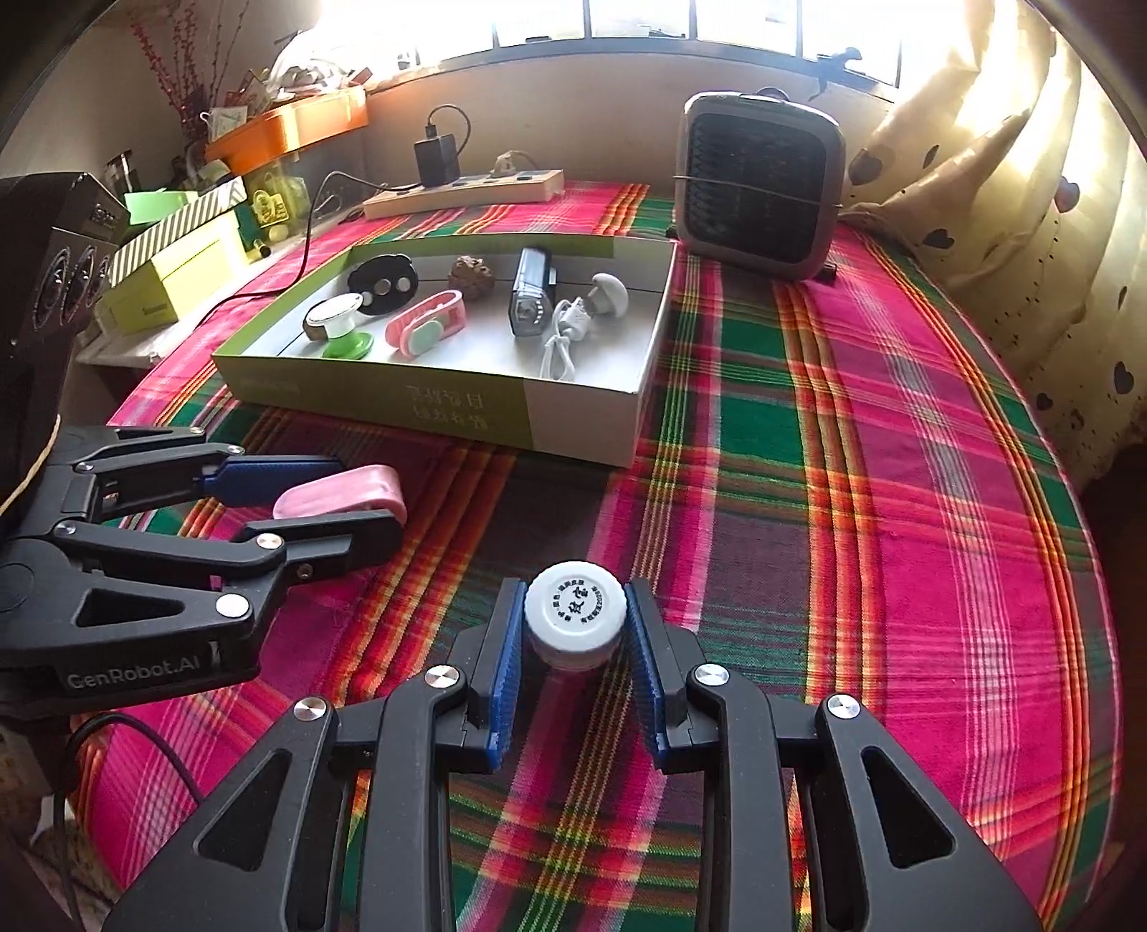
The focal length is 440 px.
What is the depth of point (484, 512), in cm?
15.6
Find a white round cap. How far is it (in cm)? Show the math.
Position in the image: (575, 603)
Opposite edges: (576, 561), (576, 670)
Span in pixels = 670 - 561 = 109 px
Physical span ≈ 3.0 cm
Distance = focal length · physical span / span in pixels = 440 · 3.0 / 109 = 12.1 cm
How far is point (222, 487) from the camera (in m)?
0.120
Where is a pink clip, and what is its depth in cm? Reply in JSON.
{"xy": [436, 318], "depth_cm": 21.9}
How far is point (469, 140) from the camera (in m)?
0.513
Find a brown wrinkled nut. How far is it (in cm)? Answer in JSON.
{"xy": [472, 276], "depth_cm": 23.6}
